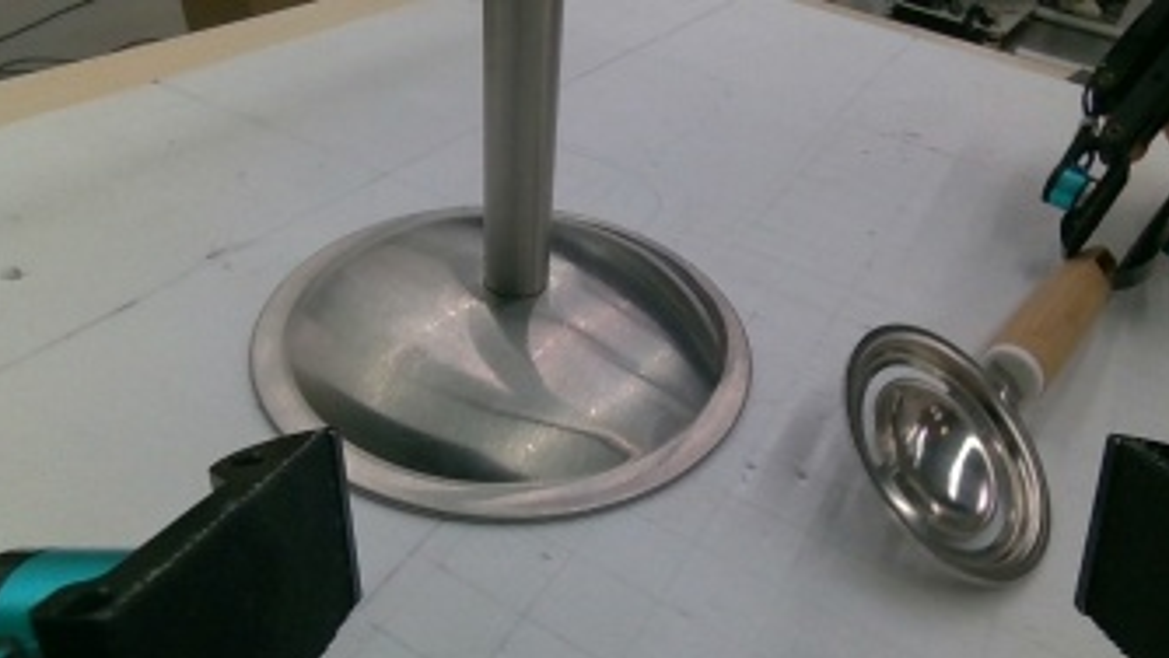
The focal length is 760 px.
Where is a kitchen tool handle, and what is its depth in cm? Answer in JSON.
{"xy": [1034, 344], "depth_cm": 23.4}
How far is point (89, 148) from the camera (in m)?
0.282
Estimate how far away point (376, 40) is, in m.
0.397
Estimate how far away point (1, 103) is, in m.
0.301
